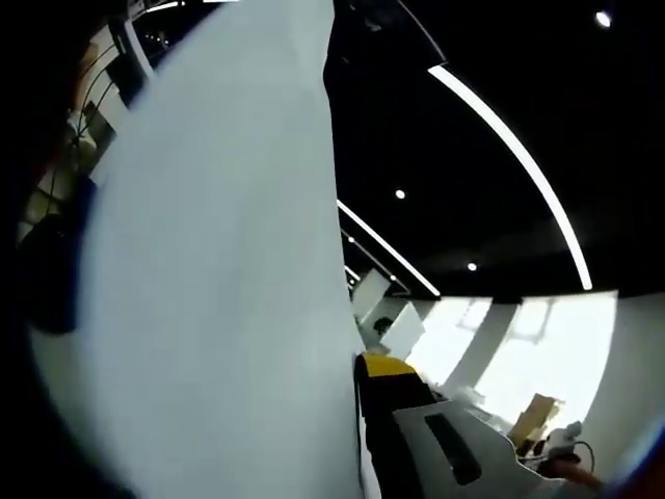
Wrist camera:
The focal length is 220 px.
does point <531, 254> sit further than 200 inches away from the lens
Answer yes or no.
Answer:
No
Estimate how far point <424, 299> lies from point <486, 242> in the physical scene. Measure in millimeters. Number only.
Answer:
3134
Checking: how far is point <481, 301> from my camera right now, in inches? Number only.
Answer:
139.5
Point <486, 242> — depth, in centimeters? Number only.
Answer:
269.2
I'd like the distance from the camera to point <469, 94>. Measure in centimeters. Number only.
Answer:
117.1
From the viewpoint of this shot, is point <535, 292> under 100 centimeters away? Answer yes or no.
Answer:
No
